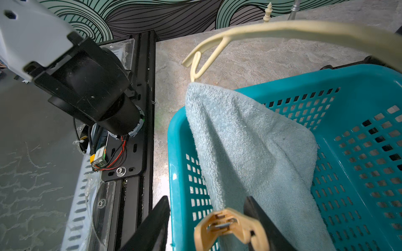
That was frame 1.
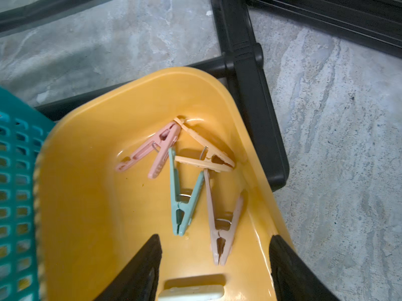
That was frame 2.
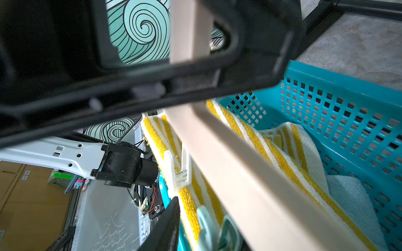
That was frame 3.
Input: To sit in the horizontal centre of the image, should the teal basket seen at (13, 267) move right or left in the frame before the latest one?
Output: Right.
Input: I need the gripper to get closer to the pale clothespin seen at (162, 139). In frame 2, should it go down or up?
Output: Up.
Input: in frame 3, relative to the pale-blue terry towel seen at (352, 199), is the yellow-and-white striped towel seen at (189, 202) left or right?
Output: Left.
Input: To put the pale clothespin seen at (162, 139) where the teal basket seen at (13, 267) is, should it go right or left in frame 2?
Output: Left.
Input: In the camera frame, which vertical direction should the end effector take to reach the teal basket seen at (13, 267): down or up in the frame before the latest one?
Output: Down.
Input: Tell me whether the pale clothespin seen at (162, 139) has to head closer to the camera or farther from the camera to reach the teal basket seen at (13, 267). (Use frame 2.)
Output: Closer.
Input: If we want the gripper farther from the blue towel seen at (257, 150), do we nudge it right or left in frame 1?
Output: Left.
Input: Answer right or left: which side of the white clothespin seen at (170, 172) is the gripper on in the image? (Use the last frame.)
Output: Right.
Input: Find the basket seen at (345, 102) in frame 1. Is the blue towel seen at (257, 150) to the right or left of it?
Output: Left.
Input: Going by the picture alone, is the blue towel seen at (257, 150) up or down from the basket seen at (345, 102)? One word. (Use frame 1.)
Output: Down.
